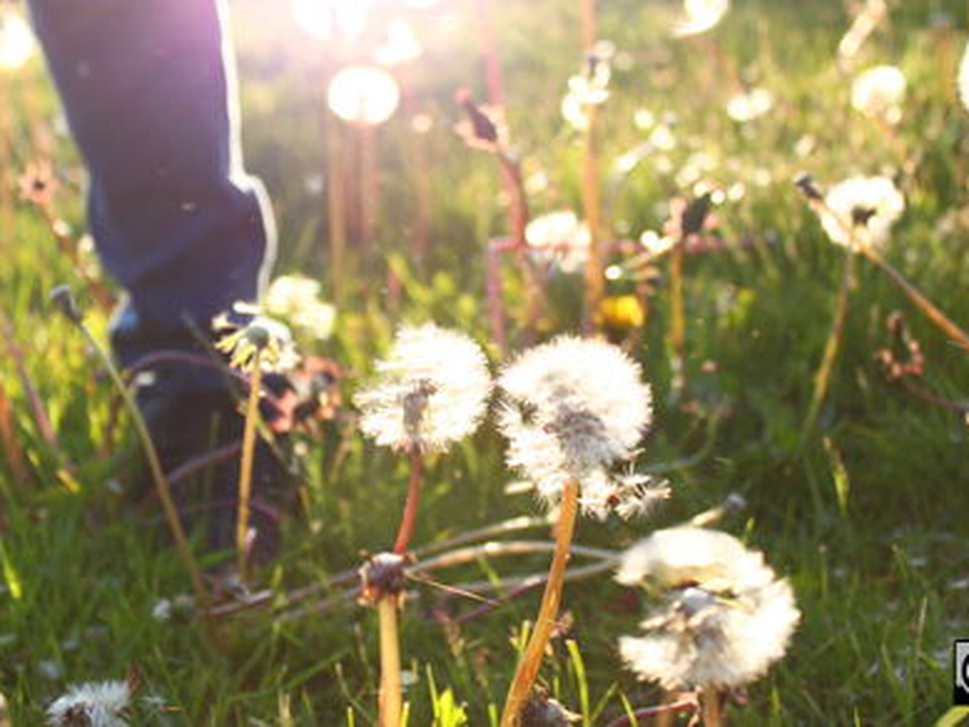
The reddish plant stem at <967, 339> and the dandelion seed at <708, 611>: which of them is farther from the lens? The reddish plant stem.
Which object, point <604, 322> or the tall slender stalk at <150, 459>, has more distance to the camera? Point <604, 322>.
Report the point-to-point distance between point <145, 68> and the dandelion seed at <708, 611>. In mm, please. 387mm.
Report the depth value at point <145, 68>. In mm, please. 601mm.
From the camera, how far is point <190, 431> in mm? 621mm.
